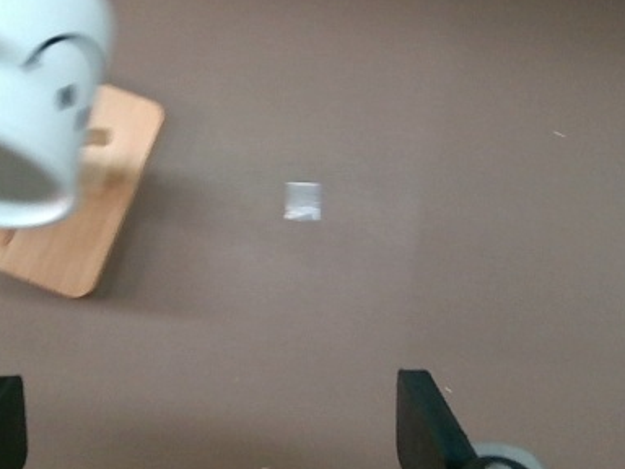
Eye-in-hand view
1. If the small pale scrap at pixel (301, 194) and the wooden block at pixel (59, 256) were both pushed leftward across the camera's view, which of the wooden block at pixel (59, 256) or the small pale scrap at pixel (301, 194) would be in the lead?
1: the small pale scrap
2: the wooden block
2: the wooden block
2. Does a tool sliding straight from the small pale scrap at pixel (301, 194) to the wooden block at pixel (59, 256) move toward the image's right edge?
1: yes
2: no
2: no
